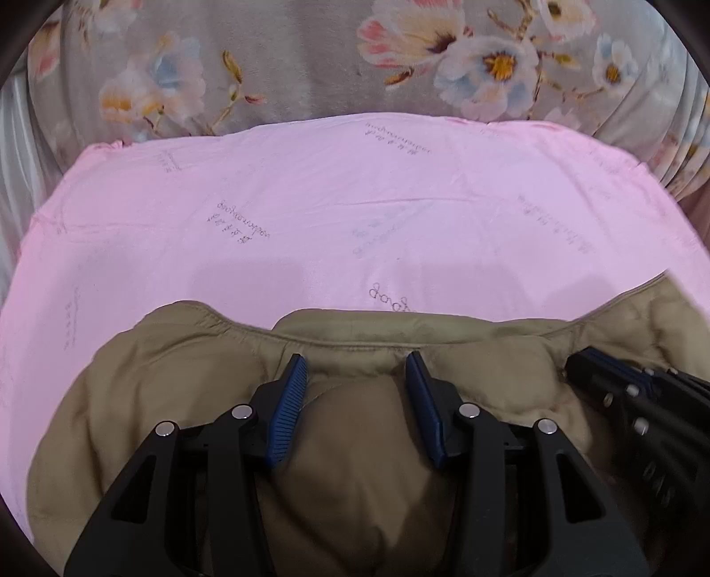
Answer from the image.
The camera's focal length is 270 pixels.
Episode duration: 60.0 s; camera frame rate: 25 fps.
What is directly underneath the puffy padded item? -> A cloth-covered surface with small printed writing is underneath it.
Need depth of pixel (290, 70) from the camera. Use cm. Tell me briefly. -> In camera coordinates, pixel (290, 70) has a depth of 33.6 centimeters.
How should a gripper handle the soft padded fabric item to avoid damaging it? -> It should pinch a fold of the fabric gently and lift slowly, so the material does not snag or tear.
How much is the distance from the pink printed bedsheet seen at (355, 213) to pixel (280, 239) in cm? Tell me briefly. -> Going straight from the pink printed bedsheet seen at (355, 213) to pixel (280, 239) covers 7.4 centimeters.
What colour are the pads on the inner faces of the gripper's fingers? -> The pads on the gripper's fingers are blue.
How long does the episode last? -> The episode lasts 60.0 seconds.
